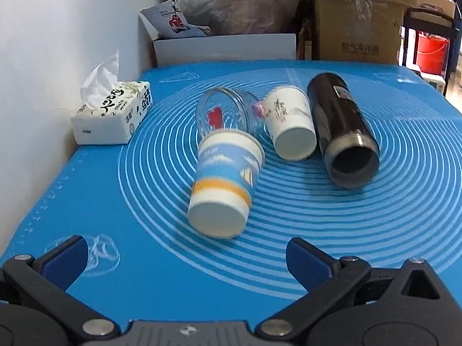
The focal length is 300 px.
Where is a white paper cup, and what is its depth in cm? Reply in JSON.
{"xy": [289, 117], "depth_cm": 32.9}
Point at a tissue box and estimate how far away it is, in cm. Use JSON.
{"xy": [110, 122], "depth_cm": 41.2}
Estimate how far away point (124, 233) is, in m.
0.287
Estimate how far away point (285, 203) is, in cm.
29.1
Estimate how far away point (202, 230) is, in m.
0.263
